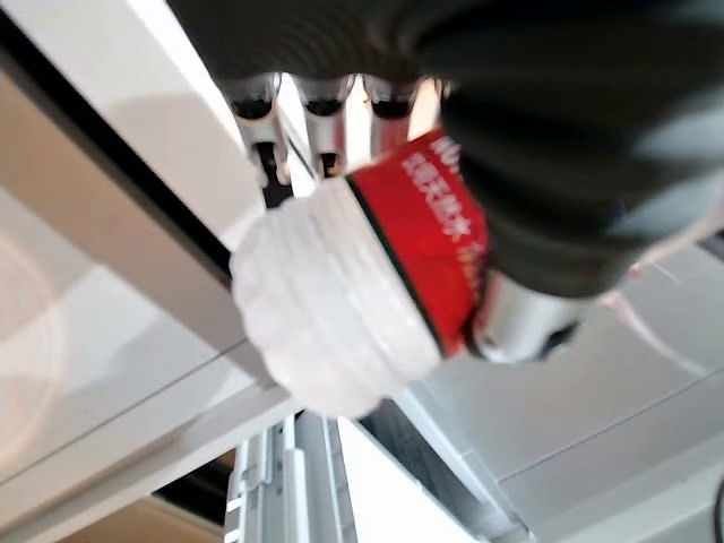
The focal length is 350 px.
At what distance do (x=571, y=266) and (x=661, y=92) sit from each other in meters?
0.028

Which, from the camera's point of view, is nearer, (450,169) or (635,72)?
(635,72)

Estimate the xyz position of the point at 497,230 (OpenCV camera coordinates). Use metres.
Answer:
(0.023, -0.011, 0.064)

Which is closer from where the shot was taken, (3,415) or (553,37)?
(553,37)

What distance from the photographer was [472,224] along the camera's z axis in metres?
0.088

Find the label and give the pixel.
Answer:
[424,239]

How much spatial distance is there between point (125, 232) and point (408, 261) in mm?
202

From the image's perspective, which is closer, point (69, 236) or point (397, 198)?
point (397, 198)

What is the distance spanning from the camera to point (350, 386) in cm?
9.8

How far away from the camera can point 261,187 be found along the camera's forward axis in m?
0.152

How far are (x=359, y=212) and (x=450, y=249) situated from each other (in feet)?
0.083

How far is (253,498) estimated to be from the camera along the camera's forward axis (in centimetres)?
34.7

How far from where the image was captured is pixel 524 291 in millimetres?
71

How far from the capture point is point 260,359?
276mm

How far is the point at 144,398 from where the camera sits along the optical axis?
10.79 inches

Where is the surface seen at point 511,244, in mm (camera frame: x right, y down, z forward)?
(25, -8, 64)

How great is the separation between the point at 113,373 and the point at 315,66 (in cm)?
27.6

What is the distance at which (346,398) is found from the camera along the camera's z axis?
0.101 meters
